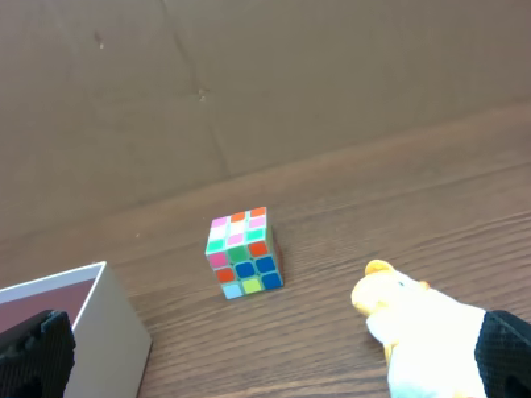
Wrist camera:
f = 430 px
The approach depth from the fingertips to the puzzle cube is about 244 mm.
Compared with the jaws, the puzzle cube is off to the left.
